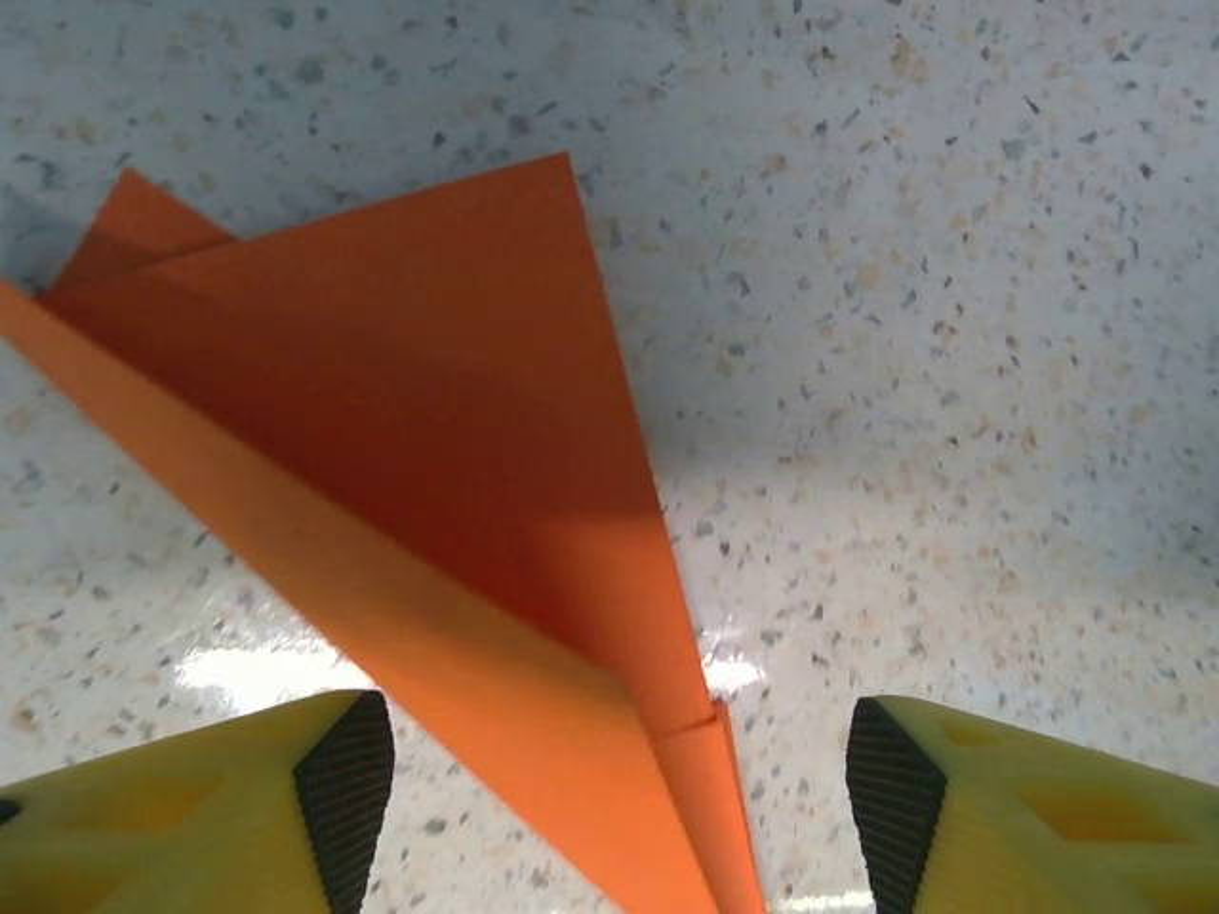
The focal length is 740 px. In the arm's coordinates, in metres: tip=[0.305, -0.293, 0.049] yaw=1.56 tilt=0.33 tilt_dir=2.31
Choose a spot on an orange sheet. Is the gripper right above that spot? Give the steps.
Orange sheet: pixel (378, 391)
Going straight down, the gripper lands at: (569, 605)
Gap right in the picture ~ -0.028 m
Gap up in the picture ~ 0.039 m
Picture right, in the arm's axes = (cos(yaw), sin(yaw)) = (cos(1.56), sin(1.56)) = (0.011, 1.000)
Picture up, in the arm's axes = (-sin(yaw), cos(yaw)) = (-1.000, 0.011)
Move = gap right * picture right + gap up * picture up = -0.028 * (0.011, 1.000) + 0.039 * (-1.000, 0.011) = (-0.039, -0.028) m
New position = tip + move = (0.305, -0.293) + (-0.039, -0.028) = (0.266, -0.321) m
Length of the move = sqrt((-0.039)**2 + (-0.028)**2) = 0.048 m
Lined up (within 0.02 m)? 0.048 >= 0.02, so no
